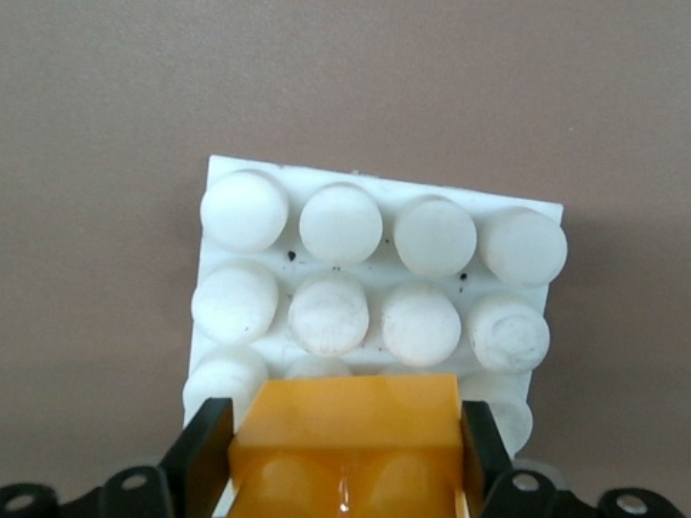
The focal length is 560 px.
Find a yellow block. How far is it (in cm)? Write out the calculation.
Position in the image: (346, 460)
Edge pixels: (230, 463), (460, 463)
Size in pixels = 460 - 230 = 230 px
Actual size ~ 5.9 cm
Depth = focal length * actual size / size in pixels = 560 * 5.9 / 230 = 14.4 cm
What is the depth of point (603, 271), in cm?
21.4
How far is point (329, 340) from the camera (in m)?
0.188
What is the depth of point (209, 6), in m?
0.189
